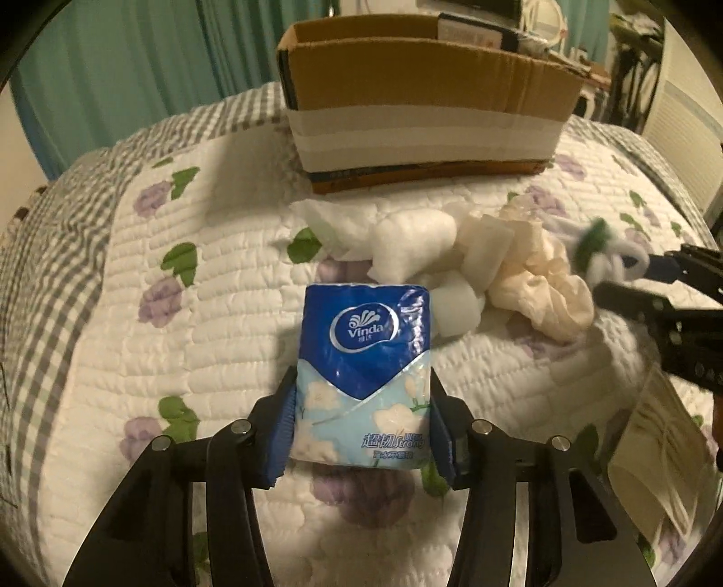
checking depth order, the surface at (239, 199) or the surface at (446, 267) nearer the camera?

surface at (446, 267)

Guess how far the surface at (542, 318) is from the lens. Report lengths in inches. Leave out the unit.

4.8

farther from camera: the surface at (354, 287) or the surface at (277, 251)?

surface at (277, 251)

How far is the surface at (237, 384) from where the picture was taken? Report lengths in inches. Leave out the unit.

5.1

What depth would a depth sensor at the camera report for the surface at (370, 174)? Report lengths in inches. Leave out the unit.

7.0

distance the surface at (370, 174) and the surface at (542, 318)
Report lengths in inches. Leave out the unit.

5.6

